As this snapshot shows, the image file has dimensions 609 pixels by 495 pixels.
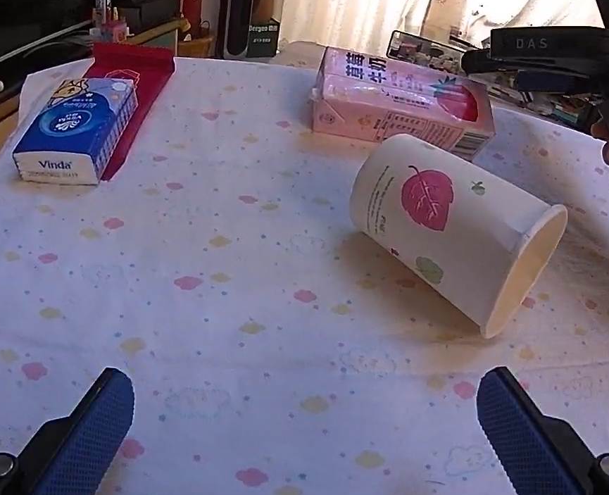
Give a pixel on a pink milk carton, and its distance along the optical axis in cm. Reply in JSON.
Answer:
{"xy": [400, 104], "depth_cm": 25.5}

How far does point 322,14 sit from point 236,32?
0.656m

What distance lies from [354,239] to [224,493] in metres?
0.131

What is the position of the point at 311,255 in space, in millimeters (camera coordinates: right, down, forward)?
(3, 3, 196)

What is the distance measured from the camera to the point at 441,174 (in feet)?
0.525

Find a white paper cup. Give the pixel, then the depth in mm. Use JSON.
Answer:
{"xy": [453, 241], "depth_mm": 149}

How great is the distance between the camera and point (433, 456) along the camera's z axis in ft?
0.431

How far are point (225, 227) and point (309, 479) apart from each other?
0.120 metres

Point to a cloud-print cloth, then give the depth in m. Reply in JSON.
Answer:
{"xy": [234, 287], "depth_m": 0.175}

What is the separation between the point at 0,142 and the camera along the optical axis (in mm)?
1028

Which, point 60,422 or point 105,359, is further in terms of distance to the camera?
point 105,359

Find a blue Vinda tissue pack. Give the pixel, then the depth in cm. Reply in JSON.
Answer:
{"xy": [76, 132], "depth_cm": 20.0}

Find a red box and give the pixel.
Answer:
(136, 76)

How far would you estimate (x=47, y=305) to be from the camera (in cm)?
15.0

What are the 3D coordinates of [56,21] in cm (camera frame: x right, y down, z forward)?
(-98.9, -91.4, 135.6)

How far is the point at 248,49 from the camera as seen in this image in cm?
231.0

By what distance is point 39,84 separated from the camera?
287mm

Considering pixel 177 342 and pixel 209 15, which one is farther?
pixel 209 15

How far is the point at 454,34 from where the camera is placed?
7.923 ft

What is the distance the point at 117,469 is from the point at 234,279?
0.091 meters

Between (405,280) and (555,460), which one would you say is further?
(405,280)

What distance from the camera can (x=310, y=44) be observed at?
2369 mm
